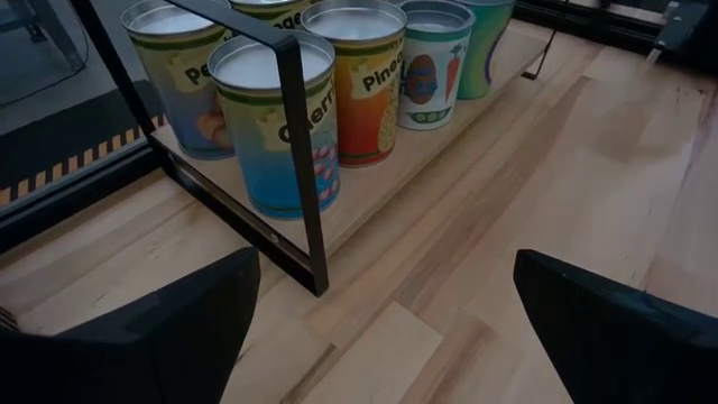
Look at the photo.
how far left right up down to get on the can seen at [362, 24]
Answer in centimetres. Roughly is fine. Positive means right and up.
[-1, 9]
how far in front of the tool tip is the can seen at [362, 24], along the approach
Answer in centimetres. Roughly is fine.
16
